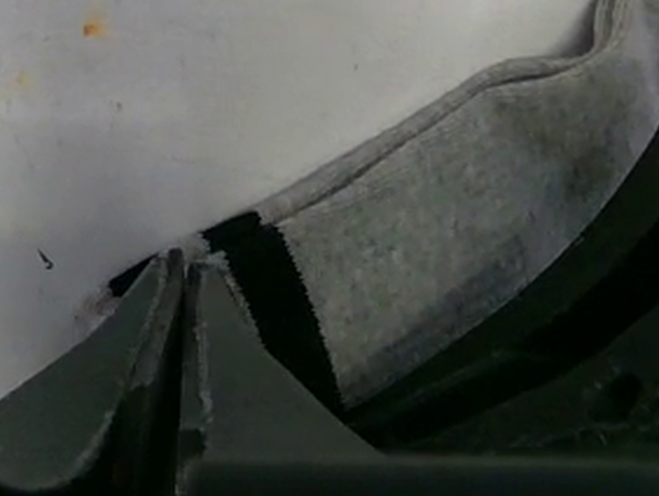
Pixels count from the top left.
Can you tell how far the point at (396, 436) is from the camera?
Approximately 16.7 centimetres

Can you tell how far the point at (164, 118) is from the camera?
Approximately 15.0 centimetres

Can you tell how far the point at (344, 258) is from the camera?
Approximately 17.4 centimetres

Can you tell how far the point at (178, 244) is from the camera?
Approximately 15.9 centimetres

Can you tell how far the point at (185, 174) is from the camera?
Approximately 15.6 centimetres

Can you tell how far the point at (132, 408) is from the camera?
Approximately 8.7 centimetres

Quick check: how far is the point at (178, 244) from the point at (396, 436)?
Approximately 5.1 centimetres

